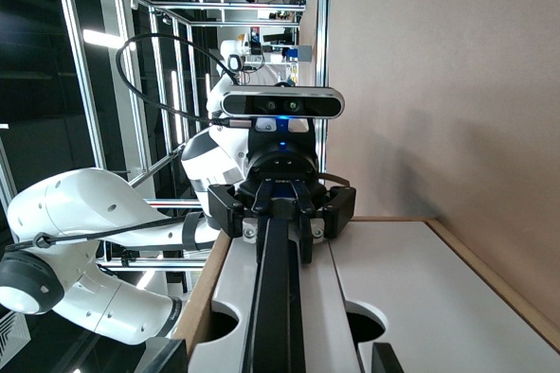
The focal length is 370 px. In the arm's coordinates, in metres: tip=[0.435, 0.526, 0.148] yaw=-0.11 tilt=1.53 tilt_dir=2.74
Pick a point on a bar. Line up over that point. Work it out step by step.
Bar: pixel (274, 293)
Where the gripper would land: (281, 353)
Offset right in the picture ≈ 0.003 m
Offset up in the picture ≈ 0.026 m
Picture right, in the arm's axes = (cos(yaw), sin(yaw)) = (cos(-0.11), sin(-0.11)) = (0.994, -0.110)
Picture up, in the arm's axes = (-sin(yaw), cos(yaw)) = (0.110, 0.994)
Move = offset right × picture right + offset up × picture up = 0.003 × (0.994, -0.110) + 0.026 × (0.110, 0.994) = (0.006, 0.026) m
New position = tip + move = (0.435, 0.526) + (0.006, 0.026) = (0.441, 0.552) m
Distance to move = √(0.006² + 0.026²) = 0.027 m
Lined up already (within 0.02 m)? 0.027 ≥ 0.02, so no
